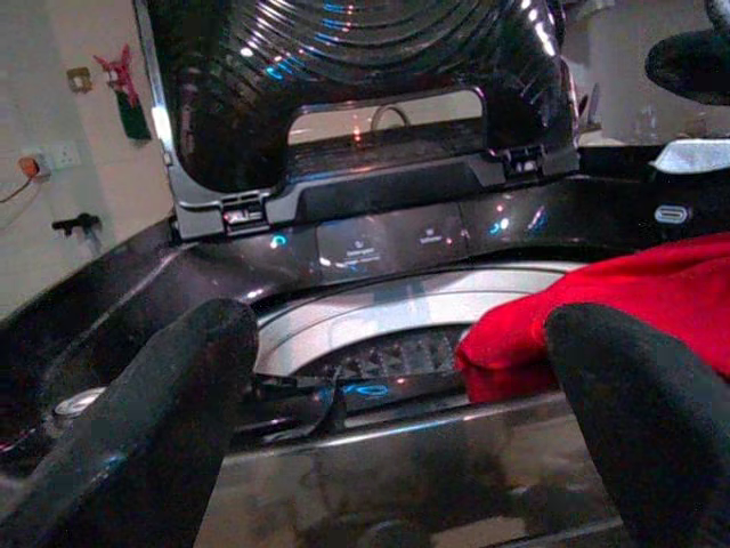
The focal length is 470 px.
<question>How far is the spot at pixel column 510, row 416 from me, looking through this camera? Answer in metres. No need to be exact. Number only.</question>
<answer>0.15</answer>
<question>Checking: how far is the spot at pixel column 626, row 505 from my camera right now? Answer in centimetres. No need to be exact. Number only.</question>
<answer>8</answer>
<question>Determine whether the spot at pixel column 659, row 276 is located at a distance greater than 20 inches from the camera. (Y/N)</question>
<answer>N</answer>
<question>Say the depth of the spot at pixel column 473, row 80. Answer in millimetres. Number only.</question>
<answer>491</answer>
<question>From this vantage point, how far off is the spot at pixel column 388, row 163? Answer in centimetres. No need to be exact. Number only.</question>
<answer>50</answer>
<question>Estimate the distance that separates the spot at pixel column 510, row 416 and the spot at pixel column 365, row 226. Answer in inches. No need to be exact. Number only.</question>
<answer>15</answer>
